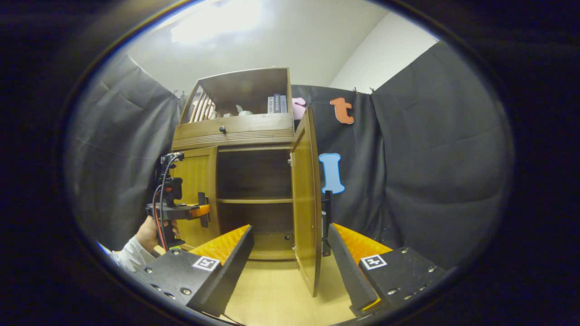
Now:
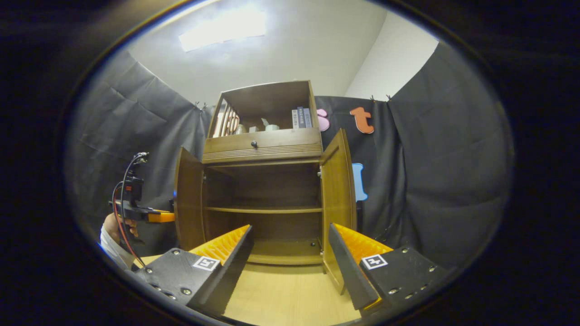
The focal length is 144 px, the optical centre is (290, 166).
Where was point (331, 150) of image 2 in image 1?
[298, 134]
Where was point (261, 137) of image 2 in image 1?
[231, 122]
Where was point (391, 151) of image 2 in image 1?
[371, 144]
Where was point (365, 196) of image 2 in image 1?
[342, 188]
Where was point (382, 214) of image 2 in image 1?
[360, 208]
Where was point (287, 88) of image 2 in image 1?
[265, 75]
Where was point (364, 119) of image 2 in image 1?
[344, 109]
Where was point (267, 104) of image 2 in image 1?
[243, 91]
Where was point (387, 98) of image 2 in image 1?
[370, 91]
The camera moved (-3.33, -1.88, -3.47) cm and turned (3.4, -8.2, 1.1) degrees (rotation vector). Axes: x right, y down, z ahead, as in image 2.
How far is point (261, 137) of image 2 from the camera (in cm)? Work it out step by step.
Same point in image 1: (231, 122)
Lens distortion: too large to triangulate
Depth by eye ~ 49.9 cm
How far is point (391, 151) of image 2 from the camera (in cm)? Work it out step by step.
Same point in image 1: (371, 144)
Lens distortion: too large to triangulate
Depth by eye ~ 79.3 cm
